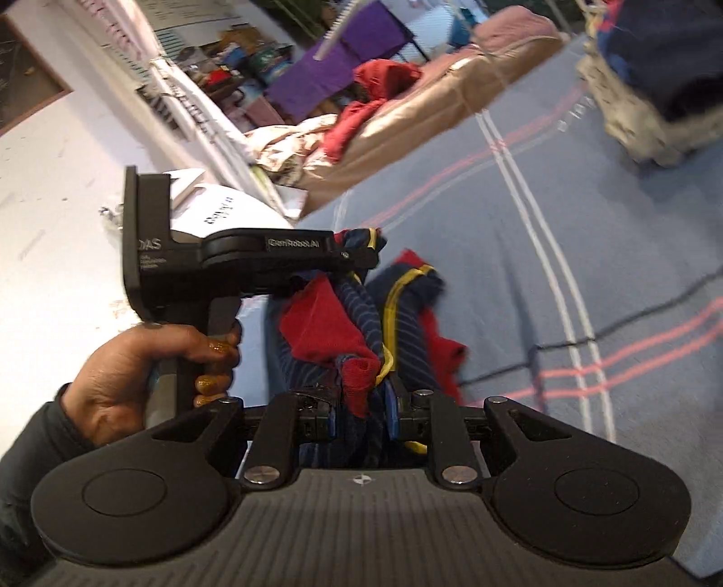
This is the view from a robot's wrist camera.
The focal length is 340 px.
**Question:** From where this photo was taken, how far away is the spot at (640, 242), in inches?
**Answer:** approximately 7.4 inches

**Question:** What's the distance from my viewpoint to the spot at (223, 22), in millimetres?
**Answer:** approximately 2209 millimetres

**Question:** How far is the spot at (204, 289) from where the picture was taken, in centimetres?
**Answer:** approximately 17.7 centimetres

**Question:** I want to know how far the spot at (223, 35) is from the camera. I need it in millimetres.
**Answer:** approximately 2135 millimetres

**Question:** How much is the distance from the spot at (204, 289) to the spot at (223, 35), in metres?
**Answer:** approximately 3.245 metres

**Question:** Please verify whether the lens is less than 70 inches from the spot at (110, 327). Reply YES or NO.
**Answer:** YES

